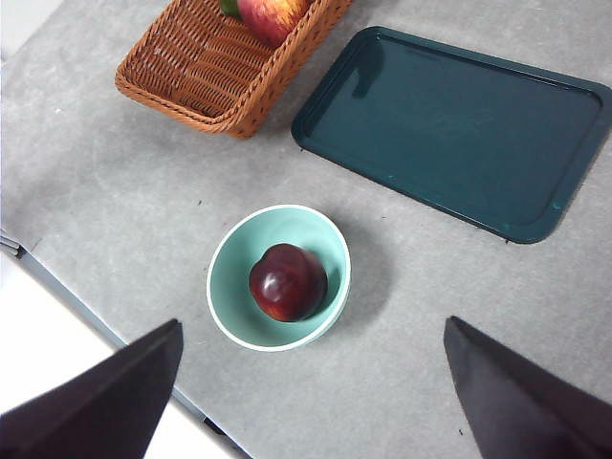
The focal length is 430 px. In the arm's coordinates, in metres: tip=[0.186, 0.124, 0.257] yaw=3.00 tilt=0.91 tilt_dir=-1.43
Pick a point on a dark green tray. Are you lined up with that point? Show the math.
Dark green tray: pixel (459, 125)
Spot straight below the gripper: (416, 412)
Gap right in the image: about 0.065 m
Gap up in the image: about 0.243 m
Image right, in the arm's axes = (cos(yaw), sin(yaw)) = (cos(3.00), sin(3.00)) = (-0.990, 0.141)
Image up, in the arm's axes = (-sin(yaw), cos(yaw)) = (-0.141, -0.990)
Move = gap right * image right + gap up * image up = 0.065 * (-0.990, 0.141) + 0.243 * (-0.141, -0.990) = (-0.099, -0.231) m
Target = tip + move = (0.186, 0.124) + (-0.099, -0.231) = (0.087, -0.107) m
Distance to move = sqrt((-0.099)^2 + (-0.231)^2) = 0.251 m
Lined up (within 0.02 m)? 0.251 >= 0.02, so no
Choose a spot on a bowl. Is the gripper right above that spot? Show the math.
Bowl: pixel (230, 306)
Spot straight below the gripper: (416, 412)
Gap right in the image: about -0.144 m
Gap up in the image: about 0.082 m
Image right, in the arm's axes = (cos(yaw), sin(yaw)) = (cos(3.00), sin(3.00)) = (-0.990, 0.141)
Image up, in the arm's axes = (-sin(yaw), cos(yaw)) = (-0.141, -0.990)
Move = gap right * image right + gap up * image up = -0.144 * (-0.990, 0.141) + 0.082 * (-0.141, -0.990) = (0.131, -0.101) m
Target = tip + move = (0.186, 0.124) + (0.131, -0.101) = (0.317, 0.023) m
Distance to move = sqrt(0.131^2 + (-0.101)^2) = 0.165 m
Lined up (within 0.02 m)? 0.165 >= 0.02, so no
